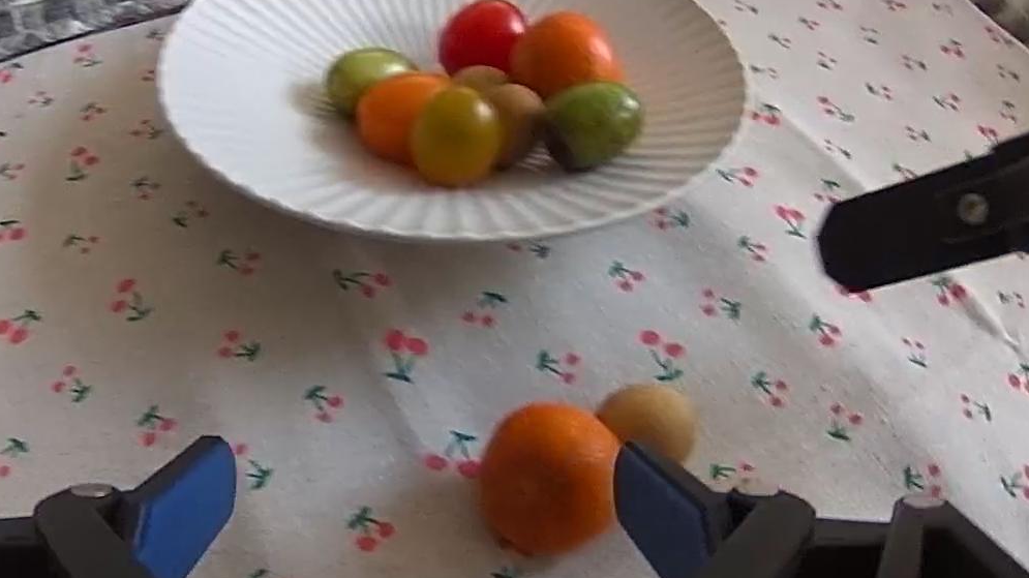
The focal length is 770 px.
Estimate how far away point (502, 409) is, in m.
0.210
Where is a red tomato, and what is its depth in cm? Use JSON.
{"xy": [483, 35], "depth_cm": 28.1}
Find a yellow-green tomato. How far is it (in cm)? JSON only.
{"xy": [457, 133], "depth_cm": 23.3}
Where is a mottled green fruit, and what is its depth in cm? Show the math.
Position in the image: (597, 123)
Edge pixels: (583, 85), (604, 165)
Size in the image = sqrt((604 - 583)^2 + (165 - 85)^2) = 83 px
Real size ≈ 2.6 cm
Distance = focal length * real size / size in the image = 770 * 2.6 / 83 = 24.1 cm
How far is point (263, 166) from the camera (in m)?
0.228
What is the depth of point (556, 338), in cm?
22.7
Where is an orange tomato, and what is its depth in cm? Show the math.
Position in the image: (395, 111)
Edge pixels: (374, 155), (415, 71)
Size in the image = sqrt((415 - 374)^2 + (155 - 71)^2) = 93 px
Real size ≈ 3.2 cm
Distance = focal length * real size / size in the image = 770 * 3.2 / 93 = 26.5 cm
